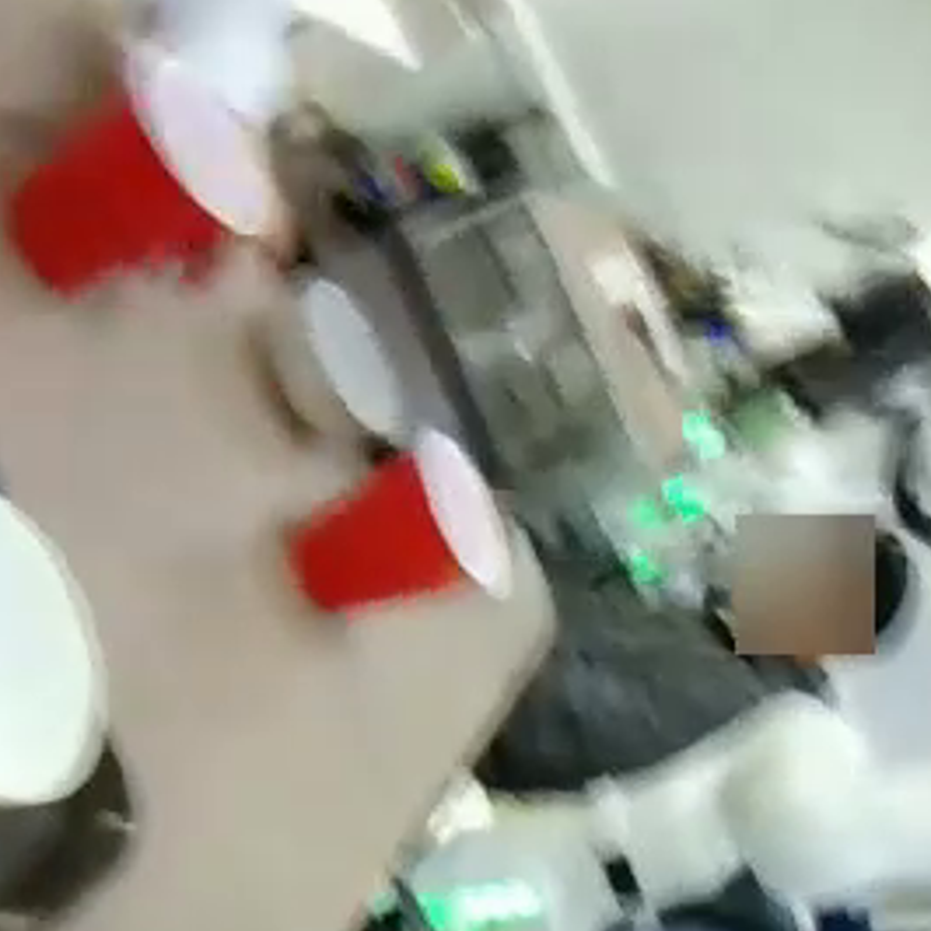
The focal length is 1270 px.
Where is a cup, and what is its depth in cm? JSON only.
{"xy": [421, 530], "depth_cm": 73.2}
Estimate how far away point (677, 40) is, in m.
4.17
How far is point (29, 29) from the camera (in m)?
0.71
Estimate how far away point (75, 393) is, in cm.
62.0
